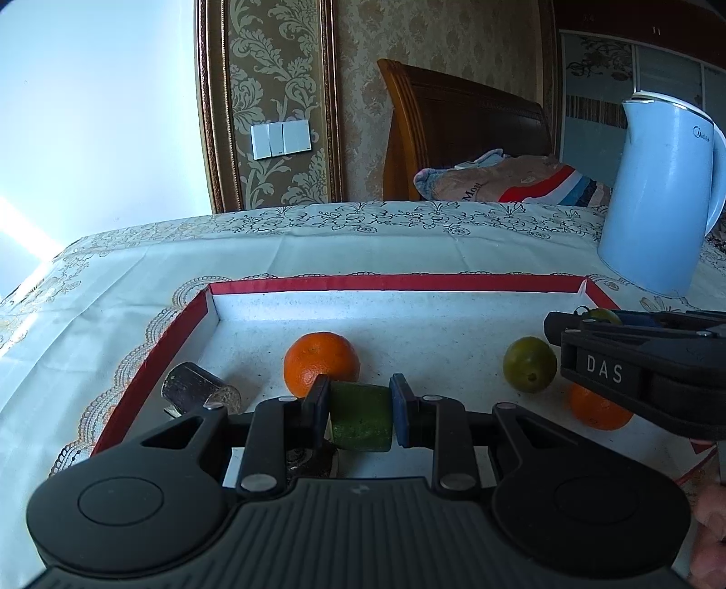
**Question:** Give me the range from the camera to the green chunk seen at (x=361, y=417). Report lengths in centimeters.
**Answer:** about 12.8 cm

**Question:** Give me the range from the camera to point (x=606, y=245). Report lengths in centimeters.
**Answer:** about 34.0 cm

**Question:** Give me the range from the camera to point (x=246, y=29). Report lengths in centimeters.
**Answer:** about 59.2 cm

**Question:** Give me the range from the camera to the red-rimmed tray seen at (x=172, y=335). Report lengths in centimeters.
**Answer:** about 20.1 cm

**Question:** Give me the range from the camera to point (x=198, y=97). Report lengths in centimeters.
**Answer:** about 60.0 cm

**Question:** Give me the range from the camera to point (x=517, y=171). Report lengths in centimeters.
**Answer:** about 122.7 cm

